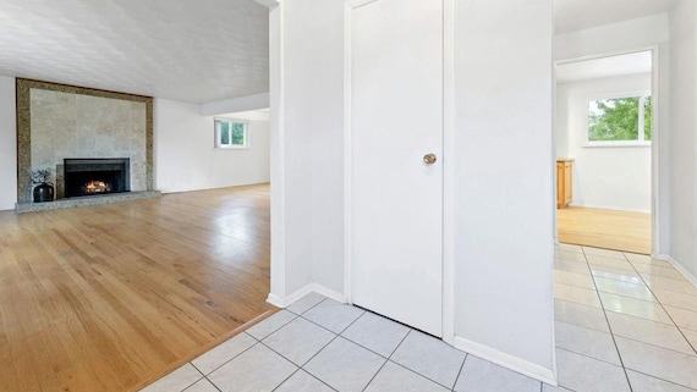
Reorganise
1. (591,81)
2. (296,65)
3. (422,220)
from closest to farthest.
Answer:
(422,220) → (296,65) → (591,81)

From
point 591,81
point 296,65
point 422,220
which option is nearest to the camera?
point 422,220

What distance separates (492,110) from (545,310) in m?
0.91

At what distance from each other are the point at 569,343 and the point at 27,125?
26.9 ft

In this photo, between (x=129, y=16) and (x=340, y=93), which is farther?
(x=129, y=16)

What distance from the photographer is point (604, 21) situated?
10.7 ft

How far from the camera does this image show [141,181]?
22.9 feet

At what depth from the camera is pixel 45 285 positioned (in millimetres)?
2156

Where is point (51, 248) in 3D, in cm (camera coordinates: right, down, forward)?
(-315, 56, 303)

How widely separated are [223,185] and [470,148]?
28.0 feet

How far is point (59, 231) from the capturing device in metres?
3.74

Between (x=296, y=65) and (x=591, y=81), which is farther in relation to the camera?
(x=591, y=81)

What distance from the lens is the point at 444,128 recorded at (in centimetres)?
157

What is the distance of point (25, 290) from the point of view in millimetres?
2064

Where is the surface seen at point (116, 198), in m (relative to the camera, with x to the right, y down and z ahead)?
(-4.96, 0.05, 6.20)

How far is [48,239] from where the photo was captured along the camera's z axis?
3343 mm

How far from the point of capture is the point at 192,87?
244 inches

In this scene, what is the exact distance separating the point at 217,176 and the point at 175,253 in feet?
20.3

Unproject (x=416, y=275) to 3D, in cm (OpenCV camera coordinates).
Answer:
(37, 45, 172)

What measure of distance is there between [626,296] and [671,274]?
859mm

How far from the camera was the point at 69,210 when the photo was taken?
17.1 feet

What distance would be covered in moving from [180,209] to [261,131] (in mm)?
5107

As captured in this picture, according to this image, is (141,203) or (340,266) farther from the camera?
(141,203)
